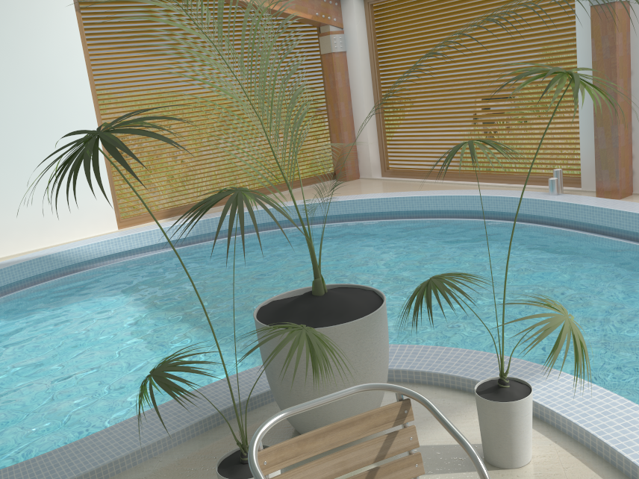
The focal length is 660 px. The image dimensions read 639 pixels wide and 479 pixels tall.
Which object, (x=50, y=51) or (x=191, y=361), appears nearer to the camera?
(x=191, y=361)

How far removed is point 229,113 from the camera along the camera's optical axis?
16602 millimetres

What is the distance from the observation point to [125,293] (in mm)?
7274

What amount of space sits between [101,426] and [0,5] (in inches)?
248

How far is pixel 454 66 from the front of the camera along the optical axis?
1005cm

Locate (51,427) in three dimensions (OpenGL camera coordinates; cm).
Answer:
(-175, -123, -437)

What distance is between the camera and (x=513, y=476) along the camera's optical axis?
9.16 feet

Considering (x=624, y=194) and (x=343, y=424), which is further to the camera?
(x=624, y=194)

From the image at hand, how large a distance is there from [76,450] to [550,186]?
629cm

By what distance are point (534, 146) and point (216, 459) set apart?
13.6 metres

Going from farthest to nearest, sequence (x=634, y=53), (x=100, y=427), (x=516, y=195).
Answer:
(x=516, y=195) > (x=634, y=53) > (x=100, y=427)

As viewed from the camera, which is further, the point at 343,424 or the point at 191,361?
the point at 191,361

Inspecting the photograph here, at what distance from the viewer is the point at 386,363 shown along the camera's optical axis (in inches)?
127

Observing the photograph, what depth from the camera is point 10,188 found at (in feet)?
28.2

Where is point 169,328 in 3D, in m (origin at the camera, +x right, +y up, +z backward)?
(-1.35, -0.80, -5.97)

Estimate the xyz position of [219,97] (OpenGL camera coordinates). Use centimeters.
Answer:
(-248, 354, -1652)

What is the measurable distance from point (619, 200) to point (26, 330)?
20.7ft

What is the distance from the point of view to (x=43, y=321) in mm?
6638

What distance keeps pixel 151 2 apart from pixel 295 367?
1.38 metres

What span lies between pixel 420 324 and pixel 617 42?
4.23 meters

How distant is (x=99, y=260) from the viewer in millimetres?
8729

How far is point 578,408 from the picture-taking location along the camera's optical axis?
310cm

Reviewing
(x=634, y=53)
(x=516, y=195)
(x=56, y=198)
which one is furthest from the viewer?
(x=516, y=195)
